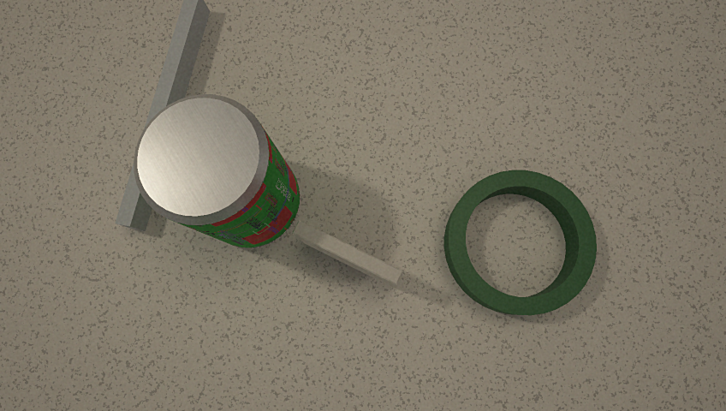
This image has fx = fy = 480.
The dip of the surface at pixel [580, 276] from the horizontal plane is 0°.
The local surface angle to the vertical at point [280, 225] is 0°.
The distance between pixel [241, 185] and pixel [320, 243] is 6.9 cm.
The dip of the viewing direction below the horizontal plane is 78°.
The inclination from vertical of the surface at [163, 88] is 90°.
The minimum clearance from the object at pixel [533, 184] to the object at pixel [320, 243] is 3.6 cm.
